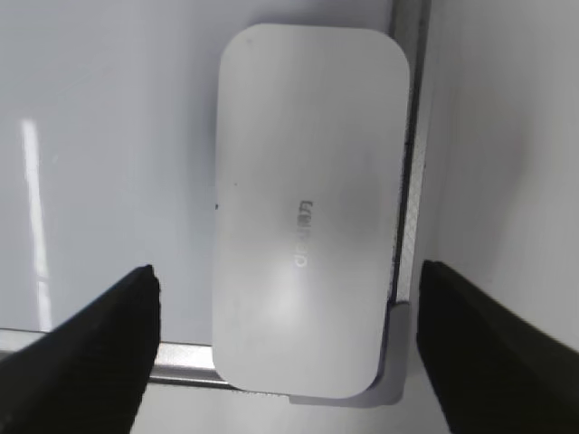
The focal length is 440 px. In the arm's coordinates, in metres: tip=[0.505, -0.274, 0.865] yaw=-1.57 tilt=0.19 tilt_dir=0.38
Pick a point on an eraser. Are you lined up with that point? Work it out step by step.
Eraser: at (308, 212)
Where the gripper would land: (292, 251)
Gap right in the image ≈ 0.006 m
Gap up in the image ≈ 0.014 m
Image right, in the arm's axes = (cos(yaw), sin(yaw)) = (cos(-1.57), sin(-1.57)) = (0.001, -1.000)
Image up, in the arm's axes = (-sin(yaw), cos(yaw)) = (1.000, 0.001)
Move = gap right × image right + gap up × image up = 0.006 × (0.001, -1.000) + 0.014 × (1.000, 0.001) = (0.014, -0.006) m
New position = tip + move = (0.505, -0.274) + (0.014, -0.006) = (0.519, -0.280) m
Length of the move = √(0.014² + (-0.006)²) = 0.015 m
Lined up (within 0.02 m)? 0.015 < 0.02, so yes
